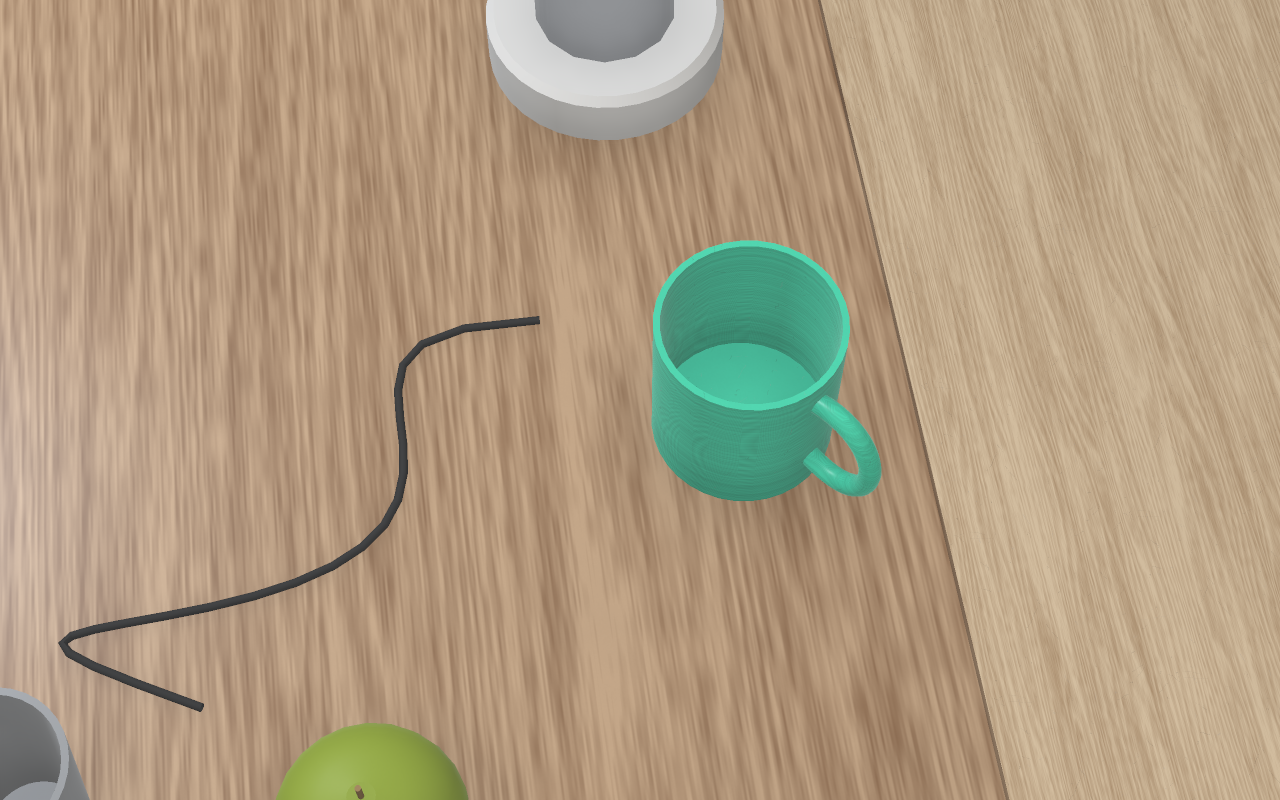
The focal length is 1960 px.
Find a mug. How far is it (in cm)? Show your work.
Position in the image: (754, 354)
Edge pixels: (759, 241), (768, 497)
Size in the image = √((768 − 759)² + (497 − 241)²) = 256 px
True size ≈ 11.7 cm
Depth = focal length × true size ÷ size in the image = 1960 × 11.7 ÷ 256 = 89.6 cm
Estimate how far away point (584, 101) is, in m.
0.964
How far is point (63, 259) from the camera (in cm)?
95.9
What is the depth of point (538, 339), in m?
0.938
